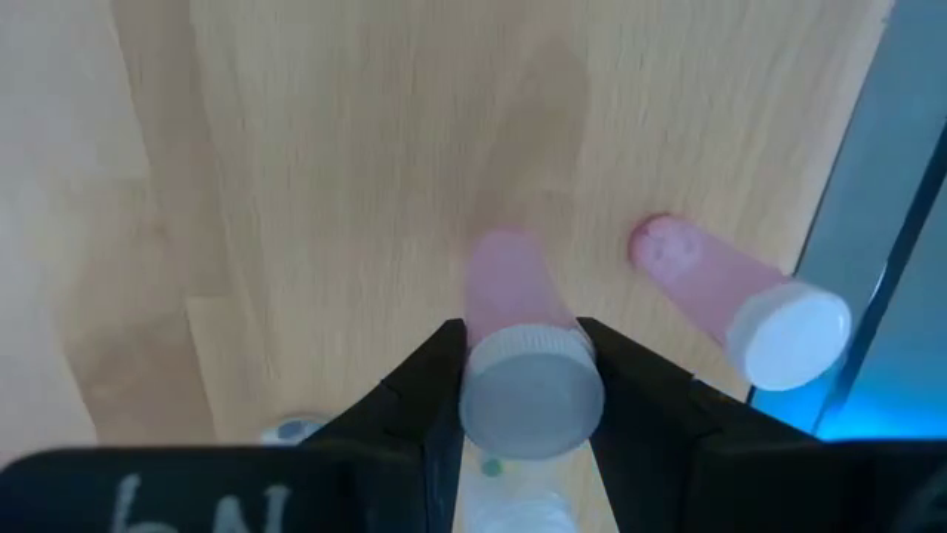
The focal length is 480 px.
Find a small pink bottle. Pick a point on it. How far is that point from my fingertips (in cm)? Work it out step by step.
Where the fingertips would meet: at (520, 346), depth ≈ 10.9 cm
Small pink bottle: at (777, 320), depth ≈ 10.1 cm
Forward = object depth - fingertip depth = 10.1 - 10.9 = -0.8 cm
Right of the fingertips ≈ 5.4 cm
Down from the fingertips ≈ -0.7 cm
Total distance = √(forward² + right² + down²) = √((-0.8)² + 5.4² + (-0.7)²) = 5.5 cm
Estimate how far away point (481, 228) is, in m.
0.149
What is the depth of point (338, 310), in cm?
15.3
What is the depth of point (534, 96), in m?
0.136
